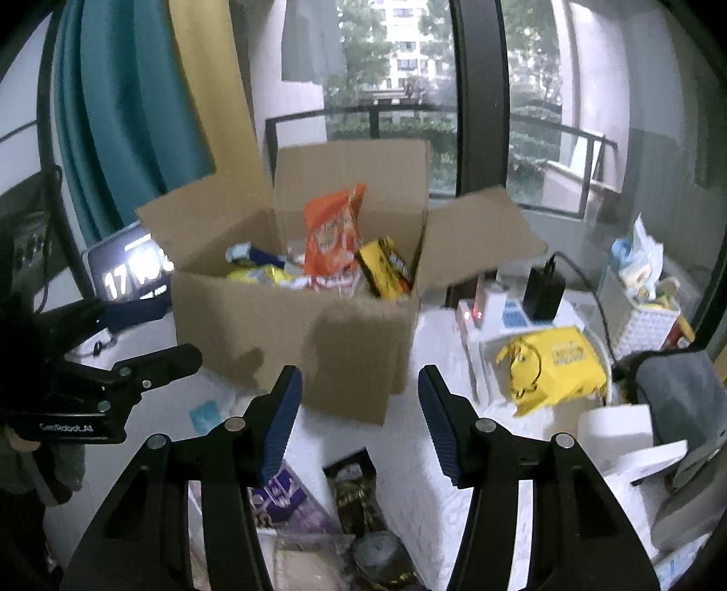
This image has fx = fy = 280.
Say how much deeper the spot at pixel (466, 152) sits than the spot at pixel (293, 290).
Roughly 11.3 cm.

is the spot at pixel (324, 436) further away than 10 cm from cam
Yes.

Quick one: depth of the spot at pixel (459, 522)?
Roughly 16.6 cm.

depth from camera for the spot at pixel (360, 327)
Roughly 22.2 cm.

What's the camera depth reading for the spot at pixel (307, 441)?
Roughly 24.6 cm.

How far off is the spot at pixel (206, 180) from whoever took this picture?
Roughly 37.0 cm.

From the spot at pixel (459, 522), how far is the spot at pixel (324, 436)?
Roughly 15.4 cm.

